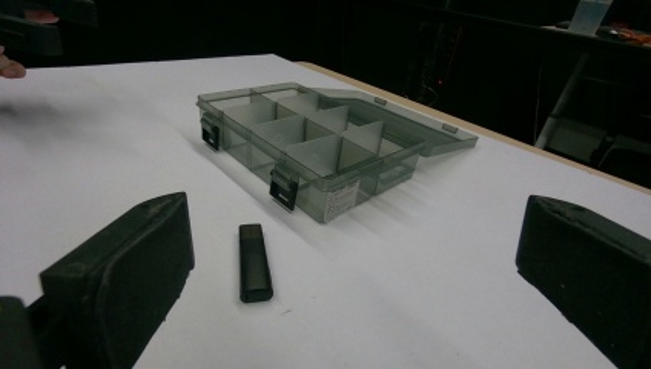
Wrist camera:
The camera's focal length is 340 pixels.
- I'm about to grab the dark USB stick at 257,289. How wide is it?
- about 16 millimeters
- Report the depth value at the dark USB stick at 257,289.
- about 183 millimeters
